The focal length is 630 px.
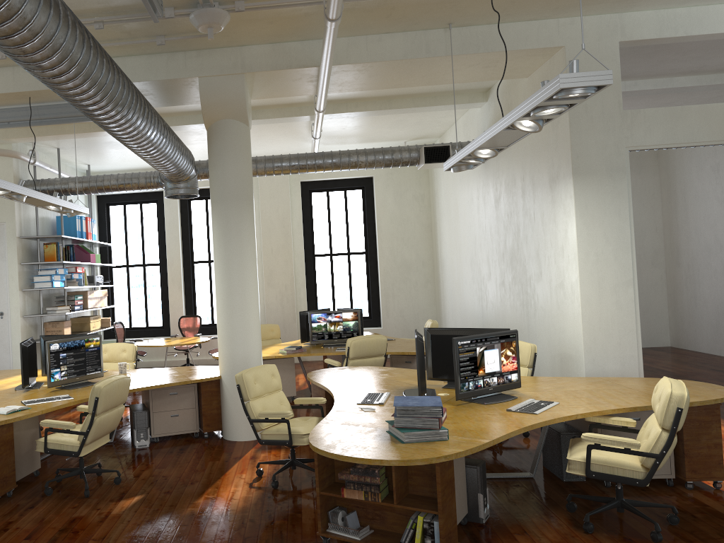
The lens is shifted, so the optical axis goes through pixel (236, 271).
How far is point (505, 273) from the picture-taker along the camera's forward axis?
888 cm

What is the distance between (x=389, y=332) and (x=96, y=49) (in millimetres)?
10353

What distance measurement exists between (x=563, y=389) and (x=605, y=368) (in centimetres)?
143

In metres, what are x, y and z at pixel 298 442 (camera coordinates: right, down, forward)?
(0.53, 1.47, 5.41)

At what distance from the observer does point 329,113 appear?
31.2ft

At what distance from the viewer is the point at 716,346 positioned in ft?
37.9

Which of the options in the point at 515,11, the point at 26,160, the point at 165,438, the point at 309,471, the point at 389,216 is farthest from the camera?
the point at 389,216

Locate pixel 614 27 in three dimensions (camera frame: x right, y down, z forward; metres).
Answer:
(3.96, -2.56, 6.58)

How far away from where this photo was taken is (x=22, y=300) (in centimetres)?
1063

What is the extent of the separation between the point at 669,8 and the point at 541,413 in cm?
479

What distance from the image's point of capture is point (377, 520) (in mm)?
4296

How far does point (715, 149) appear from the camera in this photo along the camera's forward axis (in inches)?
445

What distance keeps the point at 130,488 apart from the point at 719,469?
191 inches

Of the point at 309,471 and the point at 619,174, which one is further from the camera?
the point at 619,174

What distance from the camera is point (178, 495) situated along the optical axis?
5.46 metres

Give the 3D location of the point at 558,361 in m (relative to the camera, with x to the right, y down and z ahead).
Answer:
(3.71, 1.04, 7.23)

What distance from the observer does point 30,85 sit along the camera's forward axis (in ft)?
23.6

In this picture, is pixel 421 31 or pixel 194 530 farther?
pixel 421 31

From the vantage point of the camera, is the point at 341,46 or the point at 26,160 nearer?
the point at 341,46

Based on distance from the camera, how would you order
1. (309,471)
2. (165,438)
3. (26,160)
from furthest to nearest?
(26,160) → (165,438) → (309,471)

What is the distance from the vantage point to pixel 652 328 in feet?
42.8

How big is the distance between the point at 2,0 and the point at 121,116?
2.34 meters

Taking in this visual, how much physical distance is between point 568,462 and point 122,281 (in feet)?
54.5
